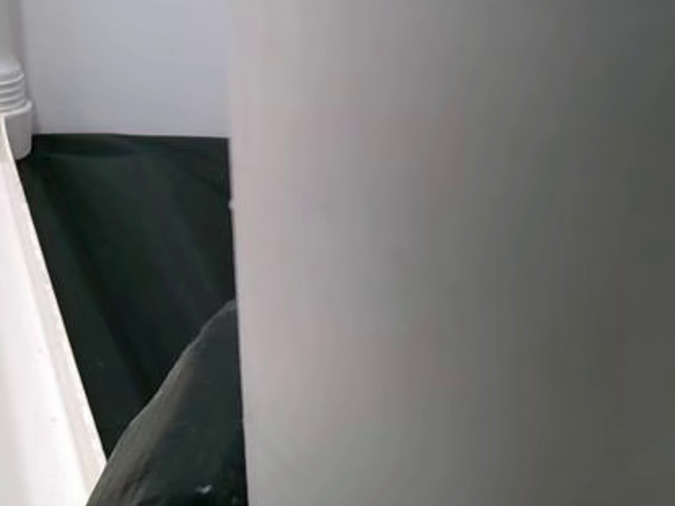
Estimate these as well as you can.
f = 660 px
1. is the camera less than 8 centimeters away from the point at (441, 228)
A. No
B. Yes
B
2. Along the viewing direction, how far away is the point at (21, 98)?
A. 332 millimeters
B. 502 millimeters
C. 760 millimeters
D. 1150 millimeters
B
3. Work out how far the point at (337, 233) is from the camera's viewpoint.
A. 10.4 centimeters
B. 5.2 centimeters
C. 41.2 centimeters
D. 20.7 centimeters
B
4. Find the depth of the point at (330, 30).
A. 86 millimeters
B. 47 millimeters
B
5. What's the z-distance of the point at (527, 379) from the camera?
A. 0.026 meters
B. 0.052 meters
B
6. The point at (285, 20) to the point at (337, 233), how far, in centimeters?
1.7 centimeters.
